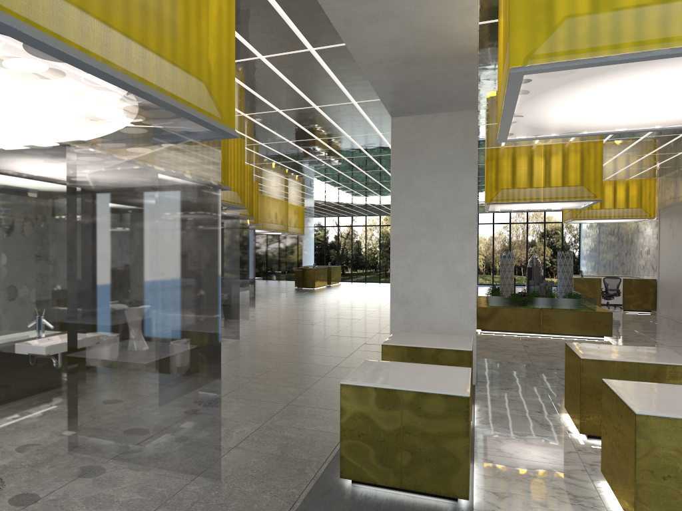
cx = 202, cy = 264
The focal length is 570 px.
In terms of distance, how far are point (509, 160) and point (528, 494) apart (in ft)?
47.1

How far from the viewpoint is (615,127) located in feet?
23.3

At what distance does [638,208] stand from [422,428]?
85.4 ft

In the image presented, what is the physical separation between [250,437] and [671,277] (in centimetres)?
2307

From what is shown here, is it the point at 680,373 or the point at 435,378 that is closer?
the point at 435,378

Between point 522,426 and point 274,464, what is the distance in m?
4.20

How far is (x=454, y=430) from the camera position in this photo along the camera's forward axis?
5713 mm

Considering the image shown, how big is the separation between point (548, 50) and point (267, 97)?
7729 millimetres

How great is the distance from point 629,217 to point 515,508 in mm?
25554

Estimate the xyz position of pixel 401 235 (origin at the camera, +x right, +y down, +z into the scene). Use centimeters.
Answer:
(408, -58, 1165)

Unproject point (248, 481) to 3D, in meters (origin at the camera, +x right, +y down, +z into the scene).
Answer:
(0.51, 2.44, 6.37)

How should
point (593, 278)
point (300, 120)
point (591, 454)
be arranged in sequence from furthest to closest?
point (593, 278), point (300, 120), point (591, 454)

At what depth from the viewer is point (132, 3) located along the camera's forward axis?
4.46 m

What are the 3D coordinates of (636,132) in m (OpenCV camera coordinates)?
(5.55, -1.69, 7.27)

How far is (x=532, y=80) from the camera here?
5205 mm

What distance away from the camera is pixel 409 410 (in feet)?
19.3

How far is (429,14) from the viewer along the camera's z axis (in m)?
6.64

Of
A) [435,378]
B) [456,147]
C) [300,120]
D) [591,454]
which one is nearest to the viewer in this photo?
[435,378]

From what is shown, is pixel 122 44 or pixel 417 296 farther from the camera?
pixel 417 296

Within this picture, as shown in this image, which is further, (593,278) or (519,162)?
(593,278)

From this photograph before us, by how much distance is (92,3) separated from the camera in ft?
13.1

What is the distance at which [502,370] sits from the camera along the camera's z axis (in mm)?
12438

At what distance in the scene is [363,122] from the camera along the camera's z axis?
1441 centimetres
